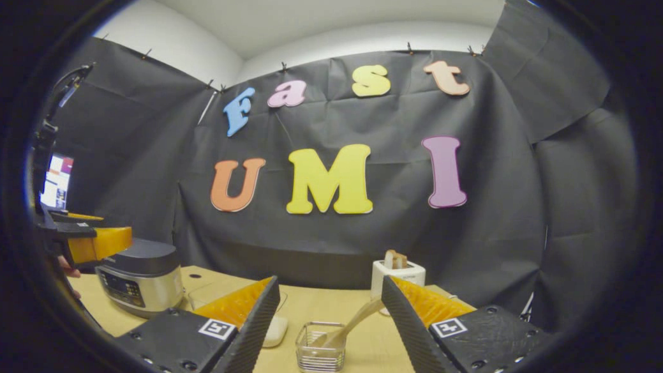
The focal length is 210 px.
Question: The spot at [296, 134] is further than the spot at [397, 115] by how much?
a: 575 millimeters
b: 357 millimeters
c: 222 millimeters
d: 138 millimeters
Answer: d

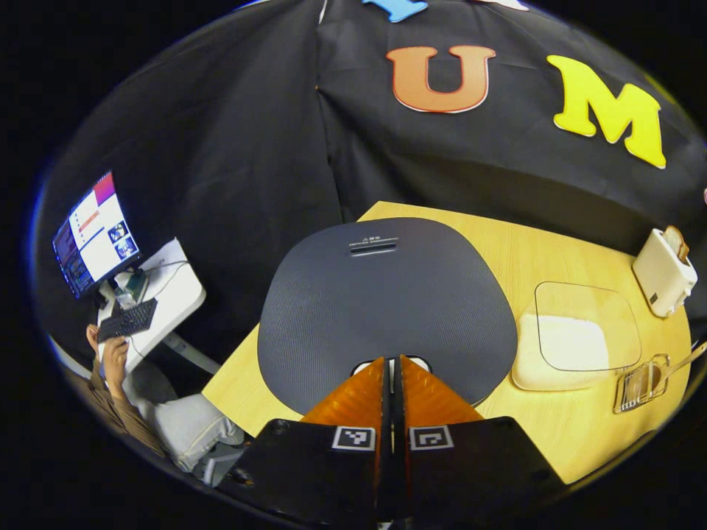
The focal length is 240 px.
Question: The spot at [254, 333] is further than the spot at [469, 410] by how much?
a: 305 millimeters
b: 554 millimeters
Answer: a

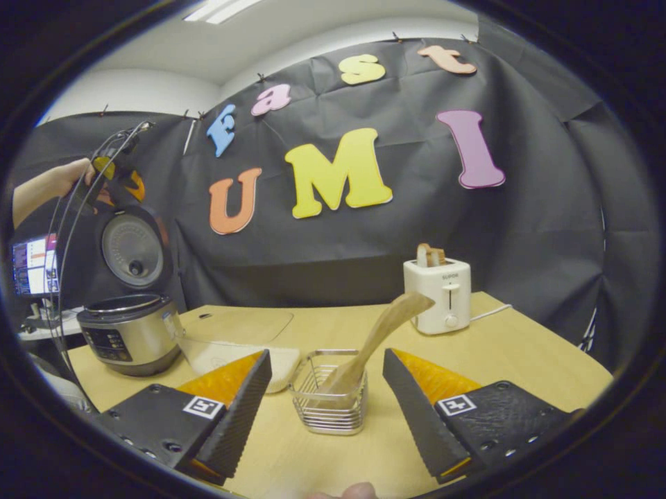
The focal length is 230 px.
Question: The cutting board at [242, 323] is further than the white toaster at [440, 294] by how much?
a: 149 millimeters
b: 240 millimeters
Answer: b

